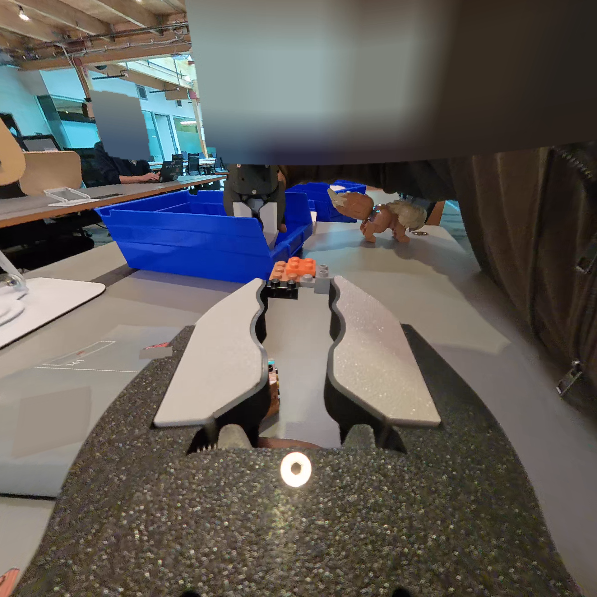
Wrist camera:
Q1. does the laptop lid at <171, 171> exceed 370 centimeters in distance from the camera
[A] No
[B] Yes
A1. [A]

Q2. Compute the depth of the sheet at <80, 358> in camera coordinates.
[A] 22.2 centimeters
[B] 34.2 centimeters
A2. [A]

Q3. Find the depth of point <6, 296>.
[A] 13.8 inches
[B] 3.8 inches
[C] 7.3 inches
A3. [A]

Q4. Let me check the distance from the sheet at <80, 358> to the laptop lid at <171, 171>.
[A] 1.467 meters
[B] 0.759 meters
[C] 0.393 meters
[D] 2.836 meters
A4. [D]

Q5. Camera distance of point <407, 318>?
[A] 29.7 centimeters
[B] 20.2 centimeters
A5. [A]

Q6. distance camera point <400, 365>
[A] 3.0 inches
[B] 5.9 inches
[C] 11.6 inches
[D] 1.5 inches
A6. [A]

